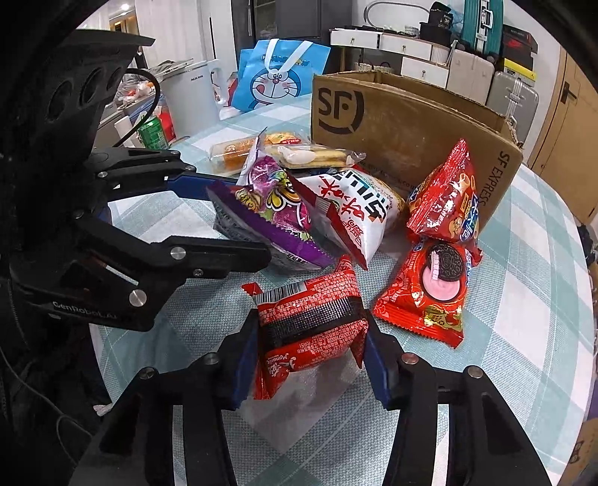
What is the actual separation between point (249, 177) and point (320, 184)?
45mm

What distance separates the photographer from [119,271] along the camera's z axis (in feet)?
0.21

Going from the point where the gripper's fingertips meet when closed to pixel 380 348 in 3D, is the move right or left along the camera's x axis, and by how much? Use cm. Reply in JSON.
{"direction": "right", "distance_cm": 2.7}

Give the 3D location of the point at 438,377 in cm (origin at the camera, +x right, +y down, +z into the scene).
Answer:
(4.7, 4.3, 6.5)

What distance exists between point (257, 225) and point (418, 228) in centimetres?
9.4

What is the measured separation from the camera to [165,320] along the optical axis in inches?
5.47

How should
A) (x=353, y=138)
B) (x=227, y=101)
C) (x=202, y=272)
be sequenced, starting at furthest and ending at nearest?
(x=227, y=101) > (x=353, y=138) > (x=202, y=272)

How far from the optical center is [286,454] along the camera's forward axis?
0.302 ft

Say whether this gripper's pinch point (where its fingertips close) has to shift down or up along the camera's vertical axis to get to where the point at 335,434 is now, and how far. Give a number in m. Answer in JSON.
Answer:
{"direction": "down", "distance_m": 0.061}

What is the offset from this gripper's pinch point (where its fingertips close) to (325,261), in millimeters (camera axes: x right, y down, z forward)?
(8, -35, 6)

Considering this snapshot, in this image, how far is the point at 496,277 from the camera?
0.16 metres

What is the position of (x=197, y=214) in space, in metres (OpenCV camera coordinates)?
(-0.110, -0.044, 0.204)

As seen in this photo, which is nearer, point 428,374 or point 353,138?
point 428,374

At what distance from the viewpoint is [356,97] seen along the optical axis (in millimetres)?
164

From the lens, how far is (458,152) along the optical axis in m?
0.13

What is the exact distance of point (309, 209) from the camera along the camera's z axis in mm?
142

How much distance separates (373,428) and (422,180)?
0.20m

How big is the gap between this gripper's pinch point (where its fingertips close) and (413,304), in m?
0.06

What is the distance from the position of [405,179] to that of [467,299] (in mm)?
120

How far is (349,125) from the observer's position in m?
0.19

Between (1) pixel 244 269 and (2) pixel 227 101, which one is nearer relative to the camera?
(1) pixel 244 269

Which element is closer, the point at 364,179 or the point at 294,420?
the point at 294,420

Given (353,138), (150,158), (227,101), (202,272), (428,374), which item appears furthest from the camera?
(227,101)

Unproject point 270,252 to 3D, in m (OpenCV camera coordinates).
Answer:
(-0.020, -0.003, 0.117)

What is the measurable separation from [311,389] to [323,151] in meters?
0.17

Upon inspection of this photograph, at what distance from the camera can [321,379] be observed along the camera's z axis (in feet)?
0.39

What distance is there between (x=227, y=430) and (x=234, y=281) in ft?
0.34
